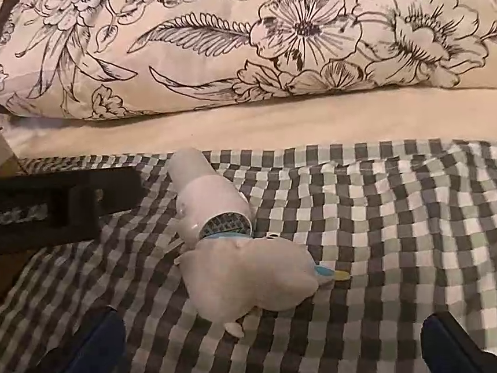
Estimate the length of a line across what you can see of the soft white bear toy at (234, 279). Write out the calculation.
Actual span ≈ 6.0 cm
Edges: (193, 303), (299, 244)
Apparent span = √((299 − 193)² + (303 − 244)²) = 121 px
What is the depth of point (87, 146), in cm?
37.8
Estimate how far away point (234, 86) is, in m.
0.34
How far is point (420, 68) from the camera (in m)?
0.31
